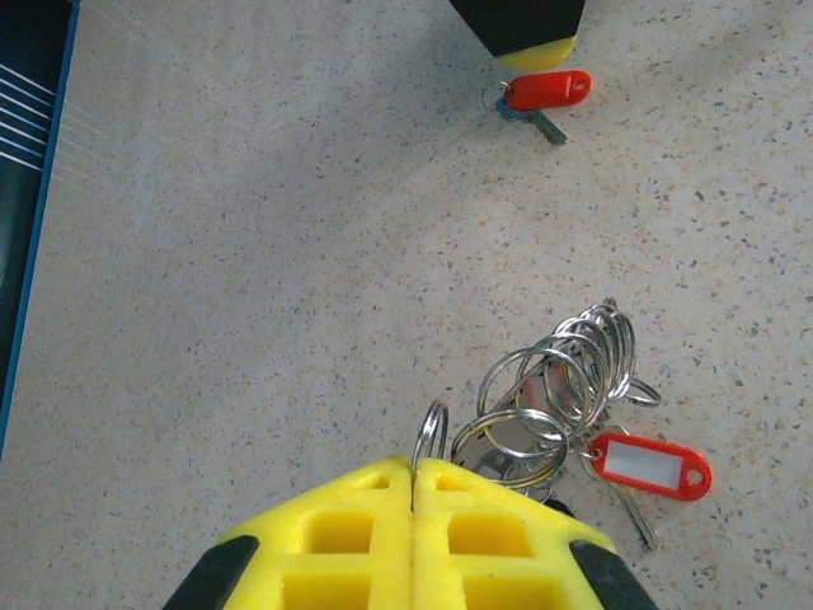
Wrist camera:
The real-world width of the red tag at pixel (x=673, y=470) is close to 0.022 m.
